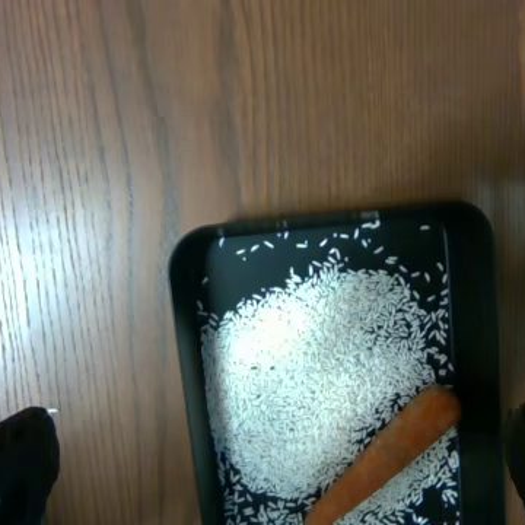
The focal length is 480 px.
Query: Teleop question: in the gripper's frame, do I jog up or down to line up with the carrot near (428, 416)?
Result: down
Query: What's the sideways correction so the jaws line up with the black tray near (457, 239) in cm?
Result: 11.6 cm to the right
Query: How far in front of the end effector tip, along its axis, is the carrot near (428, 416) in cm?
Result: around 15.7 cm
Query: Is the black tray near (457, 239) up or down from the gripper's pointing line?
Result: down
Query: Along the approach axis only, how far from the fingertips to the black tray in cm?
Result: around 21.0 cm
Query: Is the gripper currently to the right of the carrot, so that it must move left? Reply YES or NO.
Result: NO
